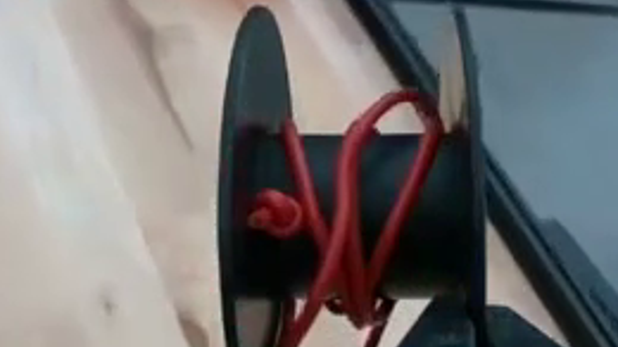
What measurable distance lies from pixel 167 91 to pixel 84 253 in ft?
0.431

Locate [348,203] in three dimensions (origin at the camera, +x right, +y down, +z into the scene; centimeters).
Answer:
(0.6, 0.5, 12.1)

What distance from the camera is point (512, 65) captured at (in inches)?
86.42

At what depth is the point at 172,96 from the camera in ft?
1.578

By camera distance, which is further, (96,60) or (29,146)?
(96,60)

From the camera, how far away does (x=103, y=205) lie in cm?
41.0

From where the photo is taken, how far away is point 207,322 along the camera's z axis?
384 mm

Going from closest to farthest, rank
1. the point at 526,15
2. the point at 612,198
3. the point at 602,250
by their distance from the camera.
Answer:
the point at 602,250 → the point at 612,198 → the point at 526,15

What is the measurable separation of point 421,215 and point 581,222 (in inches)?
72.73

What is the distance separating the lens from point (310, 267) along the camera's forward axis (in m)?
0.126

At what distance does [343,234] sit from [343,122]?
15.98 inches

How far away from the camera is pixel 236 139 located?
0.121 metres

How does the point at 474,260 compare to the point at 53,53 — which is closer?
the point at 474,260

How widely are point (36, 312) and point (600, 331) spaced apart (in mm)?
314

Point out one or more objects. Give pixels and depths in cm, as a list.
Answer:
- black spool (421, 212): 12.1 cm

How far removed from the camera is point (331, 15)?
0.603 m

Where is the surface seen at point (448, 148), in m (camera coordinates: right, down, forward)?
(0.023, -0.004, 0.123)

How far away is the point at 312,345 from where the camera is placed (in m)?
0.396
